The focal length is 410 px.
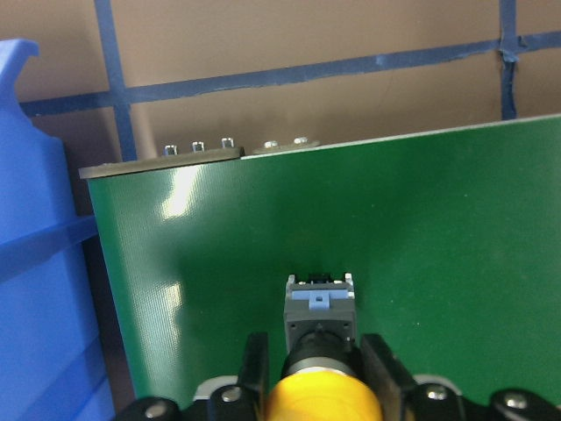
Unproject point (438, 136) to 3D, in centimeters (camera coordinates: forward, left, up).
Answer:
(18.8, -7.2, 3.5)

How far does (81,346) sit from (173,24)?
210 mm

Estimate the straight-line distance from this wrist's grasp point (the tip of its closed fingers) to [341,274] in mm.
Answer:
51

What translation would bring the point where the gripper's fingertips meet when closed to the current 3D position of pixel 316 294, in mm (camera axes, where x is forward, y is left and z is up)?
(12, -2, 23)

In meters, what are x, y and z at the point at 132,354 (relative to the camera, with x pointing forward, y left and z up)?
(0.213, 0.079, -0.075)

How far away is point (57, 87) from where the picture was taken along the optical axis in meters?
0.258

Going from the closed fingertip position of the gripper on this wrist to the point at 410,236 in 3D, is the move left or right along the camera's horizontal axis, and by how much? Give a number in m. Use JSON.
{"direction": "right", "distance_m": 0.049}

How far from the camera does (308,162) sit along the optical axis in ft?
0.628

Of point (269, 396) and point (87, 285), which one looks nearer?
point (269, 396)

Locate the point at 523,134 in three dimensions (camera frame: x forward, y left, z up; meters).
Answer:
(0.187, -0.111, 0.036)

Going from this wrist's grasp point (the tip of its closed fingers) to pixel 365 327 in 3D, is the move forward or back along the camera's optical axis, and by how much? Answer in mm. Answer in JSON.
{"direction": "forward", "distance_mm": 43}

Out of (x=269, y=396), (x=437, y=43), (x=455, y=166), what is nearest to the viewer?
(x=269, y=396)

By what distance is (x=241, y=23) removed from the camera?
249 millimetres

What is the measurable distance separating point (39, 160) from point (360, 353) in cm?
20.3

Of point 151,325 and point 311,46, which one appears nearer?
point 151,325

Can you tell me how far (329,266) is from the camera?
200 millimetres

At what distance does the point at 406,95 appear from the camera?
0.253 meters

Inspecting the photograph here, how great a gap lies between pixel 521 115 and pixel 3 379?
31.4 centimetres

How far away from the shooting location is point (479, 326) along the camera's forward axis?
0.664 feet

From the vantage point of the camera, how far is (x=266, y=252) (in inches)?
7.85

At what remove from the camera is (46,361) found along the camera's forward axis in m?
0.218

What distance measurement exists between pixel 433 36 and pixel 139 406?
248 mm

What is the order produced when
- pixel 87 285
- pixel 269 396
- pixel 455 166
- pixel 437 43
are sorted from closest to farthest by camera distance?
pixel 269 396 < pixel 455 166 < pixel 437 43 < pixel 87 285

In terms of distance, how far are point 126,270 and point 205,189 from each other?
0.192ft

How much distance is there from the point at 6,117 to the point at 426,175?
20.9 cm

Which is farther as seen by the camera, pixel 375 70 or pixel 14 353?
pixel 375 70

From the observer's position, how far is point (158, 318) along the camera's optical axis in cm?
20.7
